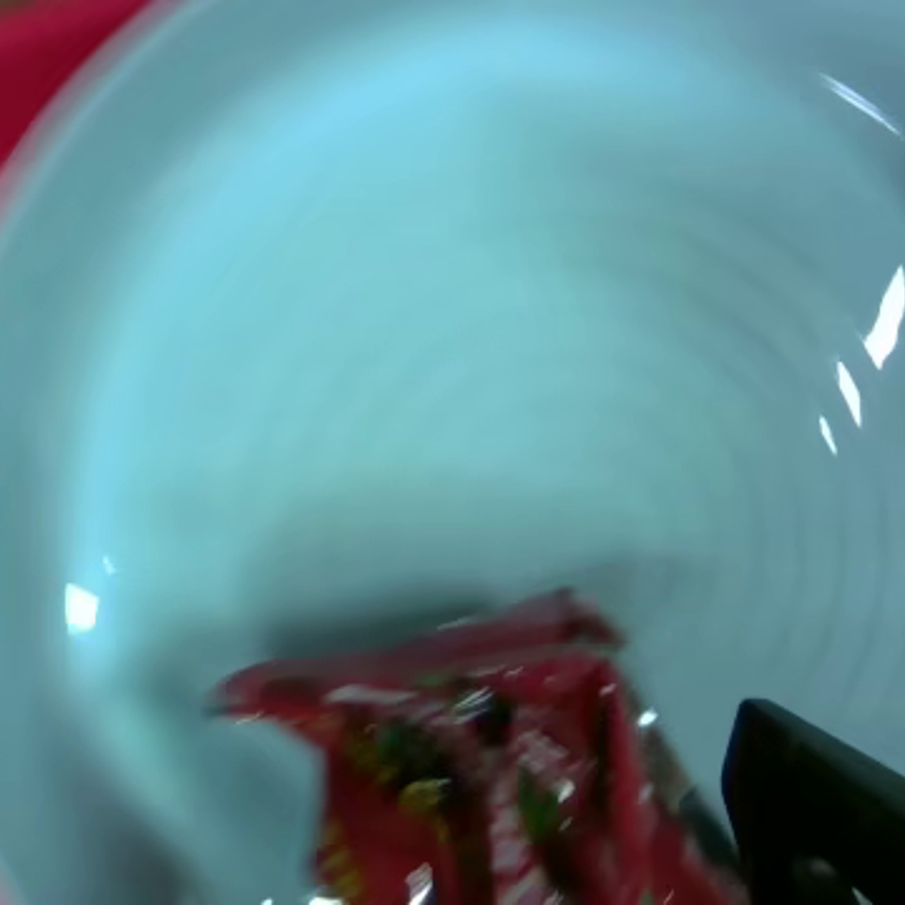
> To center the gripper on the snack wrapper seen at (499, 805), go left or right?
Right.
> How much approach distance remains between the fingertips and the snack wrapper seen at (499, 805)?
0.009 meters.
